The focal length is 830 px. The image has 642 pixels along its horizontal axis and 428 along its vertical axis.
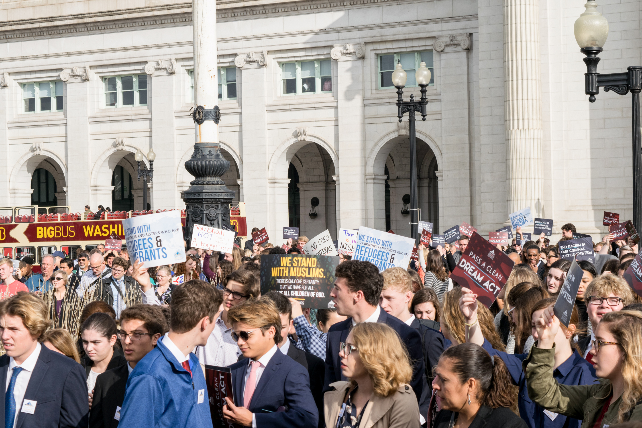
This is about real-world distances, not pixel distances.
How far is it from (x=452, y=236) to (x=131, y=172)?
28.3 m

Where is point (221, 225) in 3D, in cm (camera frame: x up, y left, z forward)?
(-24, 210, 1752)

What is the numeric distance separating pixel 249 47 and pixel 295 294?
94.5 feet

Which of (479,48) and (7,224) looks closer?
(7,224)

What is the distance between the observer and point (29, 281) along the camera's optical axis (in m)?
14.8

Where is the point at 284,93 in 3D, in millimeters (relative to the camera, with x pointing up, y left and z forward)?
(5126, 1562, 35294)

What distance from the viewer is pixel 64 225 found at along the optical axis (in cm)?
2544

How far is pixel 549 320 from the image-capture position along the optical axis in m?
4.66

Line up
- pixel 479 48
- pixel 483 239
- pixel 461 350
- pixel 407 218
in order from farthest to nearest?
pixel 407 218, pixel 479 48, pixel 483 239, pixel 461 350

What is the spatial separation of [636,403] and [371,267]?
224 centimetres

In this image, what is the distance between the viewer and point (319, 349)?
6.72 metres

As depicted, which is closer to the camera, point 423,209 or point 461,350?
point 461,350

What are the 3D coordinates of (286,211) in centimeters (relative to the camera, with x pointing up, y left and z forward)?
(9, 147, 3530)

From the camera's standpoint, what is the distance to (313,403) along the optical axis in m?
5.37

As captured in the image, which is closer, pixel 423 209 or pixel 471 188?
pixel 471 188

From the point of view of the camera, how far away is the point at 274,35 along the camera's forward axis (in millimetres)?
34818

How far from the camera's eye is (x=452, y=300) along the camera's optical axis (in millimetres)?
6011

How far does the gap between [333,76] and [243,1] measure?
5038 millimetres

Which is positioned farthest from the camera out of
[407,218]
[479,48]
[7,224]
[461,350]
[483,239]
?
[407,218]

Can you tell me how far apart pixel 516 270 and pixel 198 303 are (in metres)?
4.30

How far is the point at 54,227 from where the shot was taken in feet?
83.6

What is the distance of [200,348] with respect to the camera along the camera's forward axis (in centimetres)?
661

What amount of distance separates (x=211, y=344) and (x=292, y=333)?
0.67m
